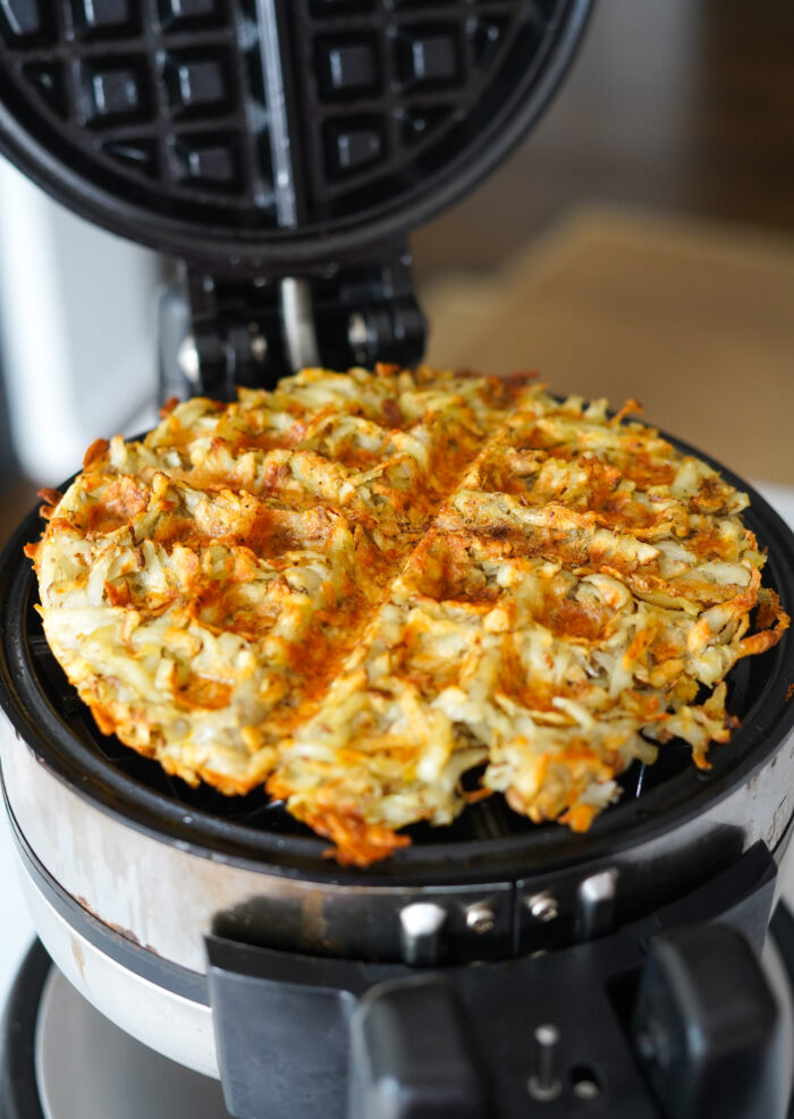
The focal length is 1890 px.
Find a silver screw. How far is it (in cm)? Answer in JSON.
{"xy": [545, 1065], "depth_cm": 37.6}
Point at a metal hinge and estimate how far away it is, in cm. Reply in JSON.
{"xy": [287, 324], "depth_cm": 59.4}
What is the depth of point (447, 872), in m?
0.392
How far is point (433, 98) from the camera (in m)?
0.583
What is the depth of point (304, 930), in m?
0.402
